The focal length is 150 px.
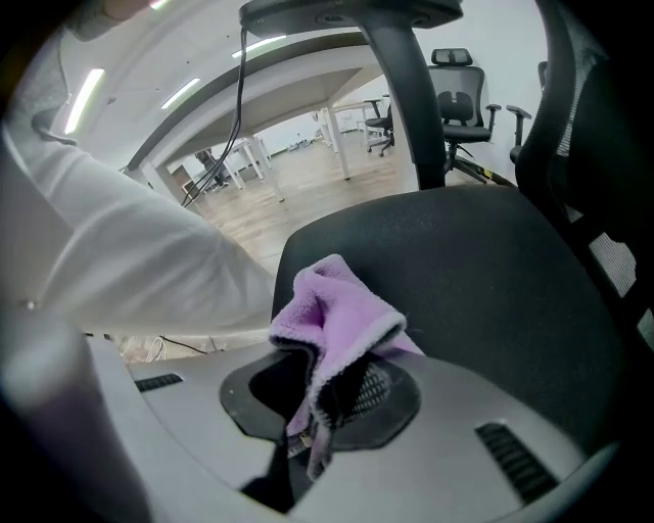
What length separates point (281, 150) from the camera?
3896 mm

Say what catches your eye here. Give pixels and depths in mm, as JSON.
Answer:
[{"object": "cloth", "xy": [337, 305], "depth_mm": 98}, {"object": "seat", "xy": [470, 277], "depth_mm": 109}]

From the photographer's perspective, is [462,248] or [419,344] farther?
[462,248]

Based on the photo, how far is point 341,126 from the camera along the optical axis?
317.5 centimetres

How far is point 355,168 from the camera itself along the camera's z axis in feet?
5.232

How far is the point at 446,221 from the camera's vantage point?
5.86 inches

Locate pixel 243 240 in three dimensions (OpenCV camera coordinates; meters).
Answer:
(-0.742, -0.167, 1.261)

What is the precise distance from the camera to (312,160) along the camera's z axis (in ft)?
7.400

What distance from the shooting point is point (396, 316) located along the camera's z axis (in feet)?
0.256

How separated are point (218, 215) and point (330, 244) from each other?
2589 millimetres

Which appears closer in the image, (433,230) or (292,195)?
(433,230)

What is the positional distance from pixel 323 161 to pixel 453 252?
241.6 centimetres

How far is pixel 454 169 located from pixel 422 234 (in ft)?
5.524

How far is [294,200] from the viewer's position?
1.439 meters

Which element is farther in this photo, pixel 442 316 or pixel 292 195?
pixel 292 195

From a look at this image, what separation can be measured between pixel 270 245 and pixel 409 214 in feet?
3.447

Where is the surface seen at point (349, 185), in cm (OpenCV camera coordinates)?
(20.3, -68.4, 133.8)

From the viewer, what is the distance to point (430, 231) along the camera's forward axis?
146mm
